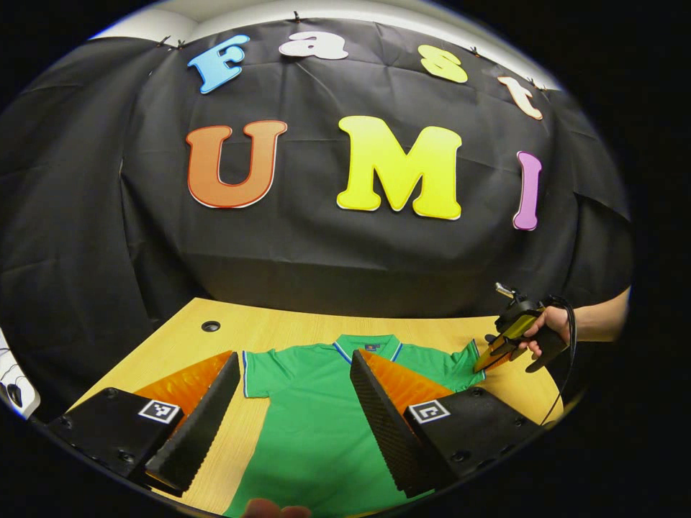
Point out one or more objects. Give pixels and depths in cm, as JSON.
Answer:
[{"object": "table", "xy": [274, 333], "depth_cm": 55.1}]

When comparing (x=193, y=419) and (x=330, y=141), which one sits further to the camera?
(x=330, y=141)

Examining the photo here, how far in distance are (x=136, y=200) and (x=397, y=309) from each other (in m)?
0.922

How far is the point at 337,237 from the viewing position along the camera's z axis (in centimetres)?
60.2

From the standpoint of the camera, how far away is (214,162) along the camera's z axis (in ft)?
1.711

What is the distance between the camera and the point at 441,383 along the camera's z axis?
38.6 cm

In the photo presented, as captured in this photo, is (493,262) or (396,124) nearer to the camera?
(396,124)

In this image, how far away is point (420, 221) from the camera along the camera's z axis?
0.606 m

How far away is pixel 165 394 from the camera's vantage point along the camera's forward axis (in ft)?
0.208

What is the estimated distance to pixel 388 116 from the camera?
52.3 centimetres

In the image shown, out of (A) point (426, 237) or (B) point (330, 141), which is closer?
(B) point (330, 141)

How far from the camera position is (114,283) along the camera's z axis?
1.454 ft

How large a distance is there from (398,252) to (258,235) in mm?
387

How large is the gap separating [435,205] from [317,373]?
55.7 centimetres

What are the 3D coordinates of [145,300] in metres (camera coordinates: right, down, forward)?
(-0.706, 0.171, 0.578)

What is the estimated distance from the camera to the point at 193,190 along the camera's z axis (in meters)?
0.535

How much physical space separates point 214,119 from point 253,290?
62.4 centimetres

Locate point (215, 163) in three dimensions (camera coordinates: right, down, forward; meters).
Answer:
(-0.353, -0.314, 0.523)
